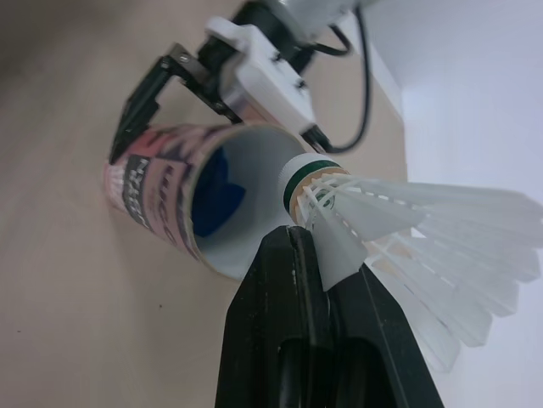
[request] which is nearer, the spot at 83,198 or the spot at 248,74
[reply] spot at 248,74
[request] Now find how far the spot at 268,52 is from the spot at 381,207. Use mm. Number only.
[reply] 126
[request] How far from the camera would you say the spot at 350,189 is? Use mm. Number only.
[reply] 86
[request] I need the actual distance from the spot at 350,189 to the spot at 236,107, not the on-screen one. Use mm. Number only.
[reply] 109
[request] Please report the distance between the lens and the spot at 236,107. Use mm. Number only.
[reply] 175
